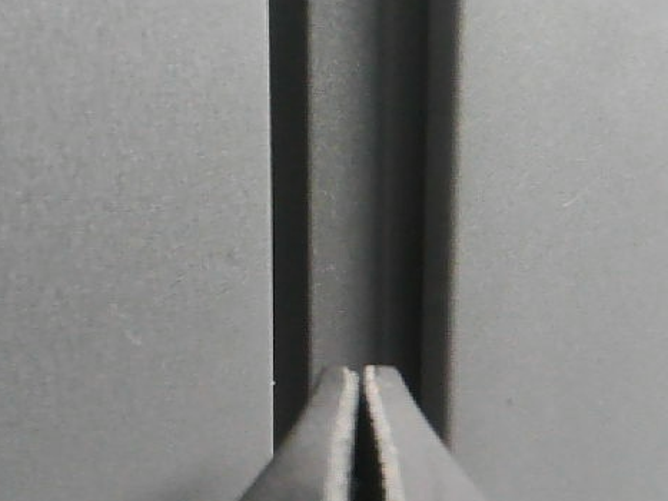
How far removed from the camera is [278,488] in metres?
0.078

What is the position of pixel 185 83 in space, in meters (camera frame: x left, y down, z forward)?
(0.026, -0.029, 0.122)

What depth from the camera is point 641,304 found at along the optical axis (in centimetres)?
18.4

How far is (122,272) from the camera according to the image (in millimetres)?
122

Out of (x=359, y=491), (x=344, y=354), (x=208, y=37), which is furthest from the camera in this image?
(x=344, y=354)

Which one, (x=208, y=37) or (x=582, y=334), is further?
(x=582, y=334)

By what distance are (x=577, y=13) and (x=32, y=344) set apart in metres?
0.130

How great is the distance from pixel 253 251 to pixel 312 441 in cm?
5.1

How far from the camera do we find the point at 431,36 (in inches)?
5.78

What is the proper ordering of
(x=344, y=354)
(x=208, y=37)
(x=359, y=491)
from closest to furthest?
1. (x=359, y=491)
2. (x=208, y=37)
3. (x=344, y=354)

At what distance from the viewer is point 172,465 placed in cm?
13.2

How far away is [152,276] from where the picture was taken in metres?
0.124

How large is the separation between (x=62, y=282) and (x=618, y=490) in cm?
15.6

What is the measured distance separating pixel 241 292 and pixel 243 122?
3.1 cm

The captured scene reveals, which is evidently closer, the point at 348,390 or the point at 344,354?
the point at 348,390

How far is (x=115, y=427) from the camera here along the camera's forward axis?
4.97 inches

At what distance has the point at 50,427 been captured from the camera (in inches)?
4.78

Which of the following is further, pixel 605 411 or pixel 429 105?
pixel 605 411

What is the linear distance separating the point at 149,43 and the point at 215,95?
1.4cm

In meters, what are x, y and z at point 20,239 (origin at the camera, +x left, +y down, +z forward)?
(0.049, -0.002, 0.114)

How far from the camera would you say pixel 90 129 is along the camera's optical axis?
116mm

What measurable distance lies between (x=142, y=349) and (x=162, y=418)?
0.014 meters

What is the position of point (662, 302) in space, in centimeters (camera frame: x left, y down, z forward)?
(-8.8, 1.4, 18.8)
